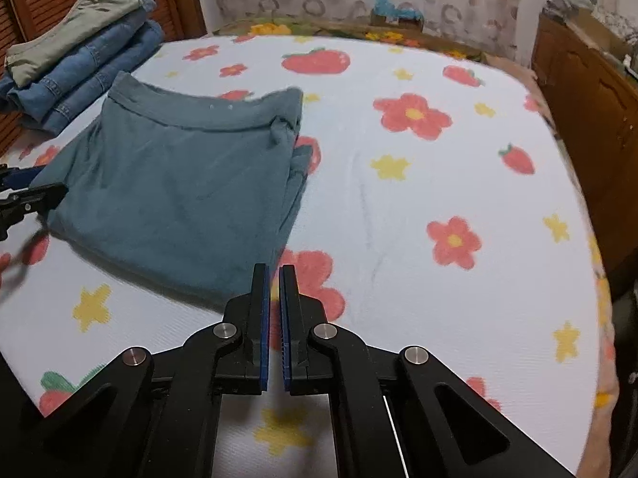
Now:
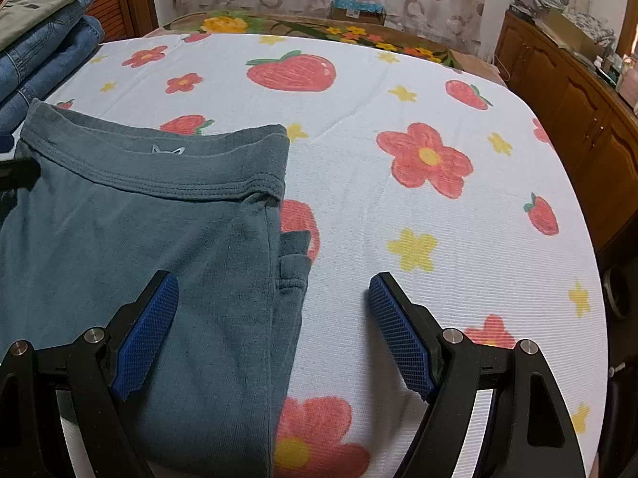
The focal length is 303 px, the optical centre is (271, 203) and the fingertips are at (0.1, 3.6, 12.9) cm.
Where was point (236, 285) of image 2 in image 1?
[261, 171]
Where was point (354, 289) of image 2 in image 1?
[342, 186]
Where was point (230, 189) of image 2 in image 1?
[261, 120]
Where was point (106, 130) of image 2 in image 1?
[175, 96]
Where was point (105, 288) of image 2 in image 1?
[172, 178]
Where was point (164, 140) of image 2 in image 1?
[218, 102]
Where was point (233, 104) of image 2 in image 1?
[269, 83]
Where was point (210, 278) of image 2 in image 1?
[244, 169]
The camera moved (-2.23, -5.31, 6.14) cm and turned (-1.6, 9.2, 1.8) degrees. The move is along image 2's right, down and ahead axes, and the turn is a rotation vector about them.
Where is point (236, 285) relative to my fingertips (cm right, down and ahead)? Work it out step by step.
In image 1: (261, 171)
Lens distortion: small
With the camera's turn undone = (261, 171) rotated by (1.6, -9.2, -1.8) degrees = (210, 163)
Disparity in y = 163 - 285 = -122 px
Pixels from centre = 163 - 203 = -40 px
Depth = (focal length * move down - pixels from centre * move ahead) / disparity = (303 * (-5.31) - (-40) * 6.14) / (-122) = (-1608.93 - (-245.6)) / (-122) = -1363.33 / (-122) = 11.2 cm
Right of the camera = (x - centre x) * depth / focal length = (236 - 271) * 11.2 / 303 = -1.3 cm
Down from the camera = (y - centre y) * depth / focal length = (285 - 203) * 11.2 / 303 = 3.0 cm
From the fingertips = (right, down, depth) - fingertips = (-1.3, 3.0, 11.2) - (0.1, 3.6, 12.9) = (-1.4, -0.6, -1.7) cm
Between the fingers? yes
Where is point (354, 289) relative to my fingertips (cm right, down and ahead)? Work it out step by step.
In image 1: (342, 186)
Lens distortion: small
With the camera's turn undone = (342, 186) rotated by (1.6, -9.2, -1.8) degrees = (292, 177)
Disparity in y = 177 - 289 = -112 px
Pixels from centre = 177 - 203 = -26 px
Depth = (focal length * move down - pixels from centre * move ahead) / disparity = (303 * (-5.31) - (-26) * 6.14) / (-112) = (-1608.93 - (-159.64)) / (-112) = -1449.29 / (-112) = 12.9 cm
Right of the camera ~ 3.8 cm
Down from the camera ~ 3.9 cm
From the fingertips = (right, down, depth) - fingertips = (3.8, 3.9, 12.9) - (0.1, 3.6, 12.9) = (3.7, 0.3, 0.0) cm
Between the fingers? maybe
